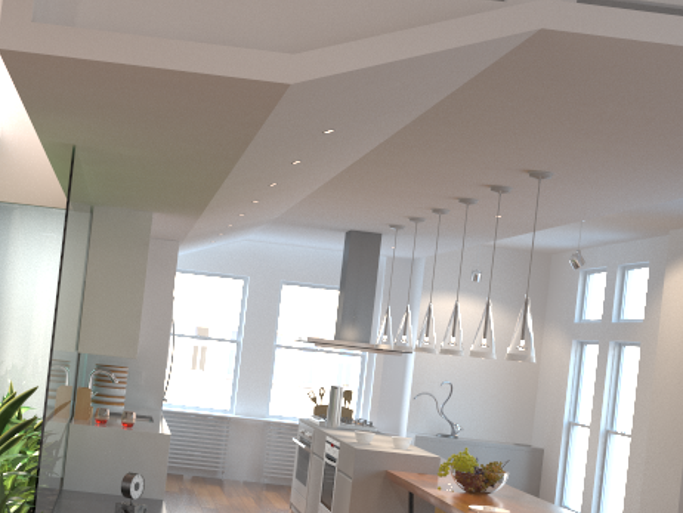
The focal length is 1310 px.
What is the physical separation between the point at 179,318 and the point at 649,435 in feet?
17.6

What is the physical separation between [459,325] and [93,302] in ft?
7.82

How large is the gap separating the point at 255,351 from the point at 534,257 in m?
3.04

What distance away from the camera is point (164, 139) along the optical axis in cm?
533

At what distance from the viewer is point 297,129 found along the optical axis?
513cm

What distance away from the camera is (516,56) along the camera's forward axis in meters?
4.48

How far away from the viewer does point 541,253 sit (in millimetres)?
13819

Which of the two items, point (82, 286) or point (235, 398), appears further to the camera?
point (235, 398)

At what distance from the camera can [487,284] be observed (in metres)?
13.7

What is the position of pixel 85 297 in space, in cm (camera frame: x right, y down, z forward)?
(-170, 27, 856)

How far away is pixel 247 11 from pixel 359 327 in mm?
7391

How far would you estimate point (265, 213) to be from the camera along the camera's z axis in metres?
10.0

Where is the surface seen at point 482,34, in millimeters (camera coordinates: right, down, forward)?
(418, -664, 4054)

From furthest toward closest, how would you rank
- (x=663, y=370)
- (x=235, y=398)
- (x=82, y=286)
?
(x=235, y=398) → (x=663, y=370) → (x=82, y=286)

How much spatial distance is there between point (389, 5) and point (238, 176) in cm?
246

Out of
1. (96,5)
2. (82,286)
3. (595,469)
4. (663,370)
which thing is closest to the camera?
(96,5)

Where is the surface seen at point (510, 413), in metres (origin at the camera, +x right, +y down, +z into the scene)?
(1.73, 1.62, 13.68)

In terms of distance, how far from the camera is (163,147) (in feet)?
18.2

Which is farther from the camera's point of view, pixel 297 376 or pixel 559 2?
pixel 297 376

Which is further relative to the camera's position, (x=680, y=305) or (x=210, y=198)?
(x=680, y=305)

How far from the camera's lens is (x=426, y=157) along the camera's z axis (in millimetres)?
6863

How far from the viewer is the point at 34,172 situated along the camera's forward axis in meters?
9.12

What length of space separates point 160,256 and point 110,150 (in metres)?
5.39
